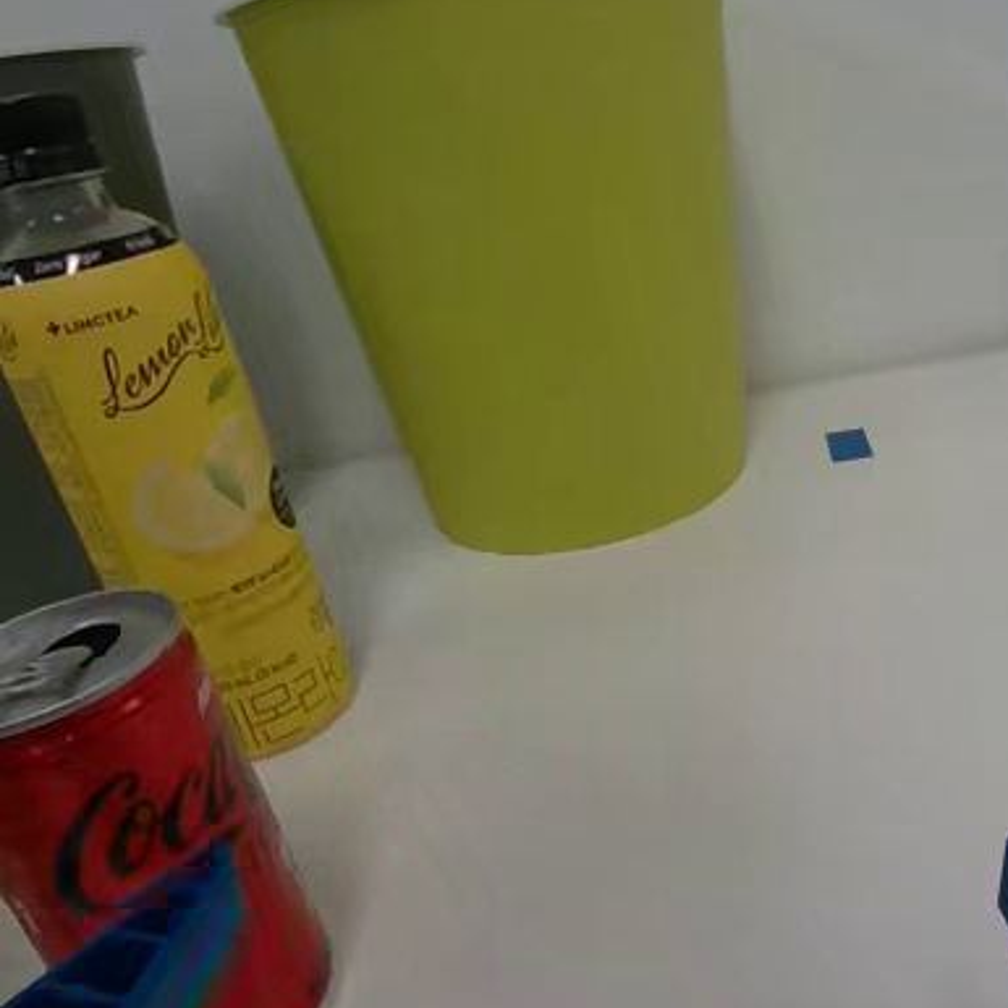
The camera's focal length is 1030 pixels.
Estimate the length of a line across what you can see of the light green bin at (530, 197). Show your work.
True size ≈ 16.6 cm
Opposite edges: (340, 285), (731, 196)
Apparent size = √((731 − 340)² + (285 − 196)²) = 401 px
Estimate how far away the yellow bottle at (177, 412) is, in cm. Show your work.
True size ≈ 6.1 cm
Opposite edges: (48, 463), (248, 385)
Apparent size = √((248 − 48)² + (463 − 385)²) = 215 px
Depth = focal length × true size ÷ apparent size = 1030 × 6.1 ÷ 215 = 29.2 cm
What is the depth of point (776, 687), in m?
0.328
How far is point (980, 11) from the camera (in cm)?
50.1
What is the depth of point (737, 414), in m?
0.477
